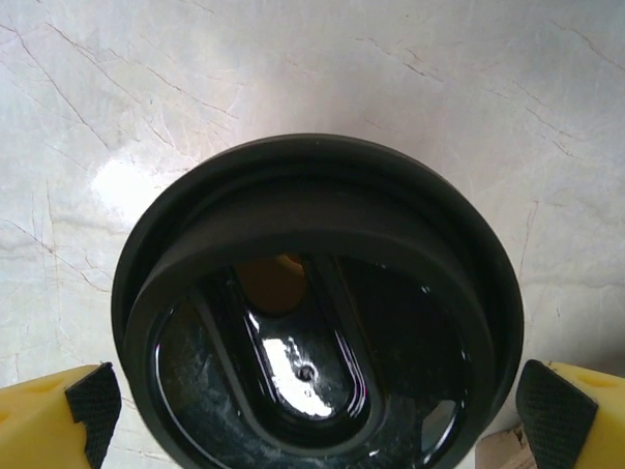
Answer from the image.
- Between the spot at x=566, y=451 and the spot at x=260, y=71, which is nearer the lens?
- The spot at x=566, y=451.
- Which is further into the scene, the spot at x=332, y=18 or the spot at x=51, y=187?
- The spot at x=51, y=187.
- closer one? the spot at x=540, y=302 / the spot at x=129, y=46
- The spot at x=129, y=46.
- The spot at x=605, y=223 and the spot at x=332, y=18: distance (m)? Round it.
- 0.15 m.
